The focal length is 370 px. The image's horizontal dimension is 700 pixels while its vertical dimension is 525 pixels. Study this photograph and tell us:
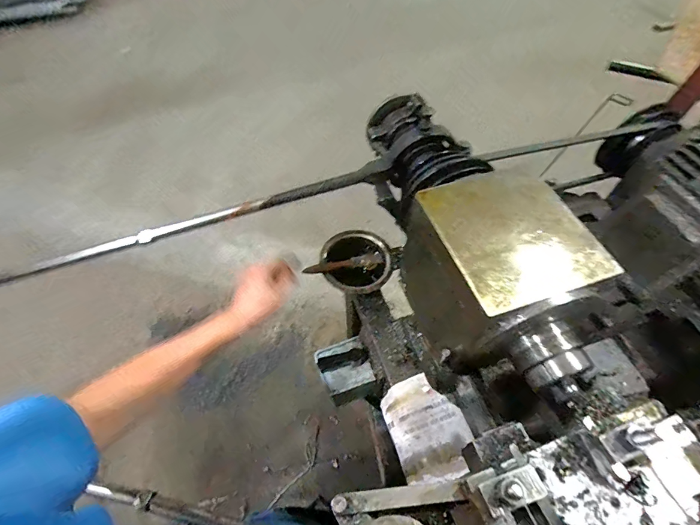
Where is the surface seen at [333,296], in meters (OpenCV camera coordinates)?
(-0.064, 0.135, 1.464)

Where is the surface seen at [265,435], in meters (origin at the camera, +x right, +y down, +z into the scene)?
(-0.288, 0.592, 1.281)

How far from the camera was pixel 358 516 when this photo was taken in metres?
0.38

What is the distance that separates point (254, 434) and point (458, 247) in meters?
1.17

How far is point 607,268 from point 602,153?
36.0 centimetres

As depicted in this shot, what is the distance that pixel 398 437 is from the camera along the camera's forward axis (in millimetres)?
599

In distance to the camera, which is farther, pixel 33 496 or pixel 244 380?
pixel 244 380

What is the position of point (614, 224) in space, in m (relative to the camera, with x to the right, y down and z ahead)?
(0.395, -0.057, 0.558)

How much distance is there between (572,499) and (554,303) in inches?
7.33

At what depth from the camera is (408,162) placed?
22.29 inches

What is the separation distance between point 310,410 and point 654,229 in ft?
3.65

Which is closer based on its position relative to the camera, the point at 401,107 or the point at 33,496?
the point at 33,496

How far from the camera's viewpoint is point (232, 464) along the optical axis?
49.02 inches

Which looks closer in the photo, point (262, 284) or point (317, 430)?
point (262, 284)

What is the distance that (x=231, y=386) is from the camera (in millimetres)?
1344

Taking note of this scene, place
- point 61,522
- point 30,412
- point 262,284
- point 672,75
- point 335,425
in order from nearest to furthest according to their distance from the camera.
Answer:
1. point 61,522
2. point 30,412
3. point 262,284
4. point 672,75
5. point 335,425

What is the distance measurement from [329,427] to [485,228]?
3.424 feet

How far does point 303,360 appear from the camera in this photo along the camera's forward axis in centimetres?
137.5

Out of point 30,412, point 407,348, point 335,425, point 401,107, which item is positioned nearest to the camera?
point 30,412

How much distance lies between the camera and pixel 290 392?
1.33 meters

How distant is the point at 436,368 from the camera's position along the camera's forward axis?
1.633 feet

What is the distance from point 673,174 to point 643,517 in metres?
0.44

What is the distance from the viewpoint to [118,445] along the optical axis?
1.24 metres
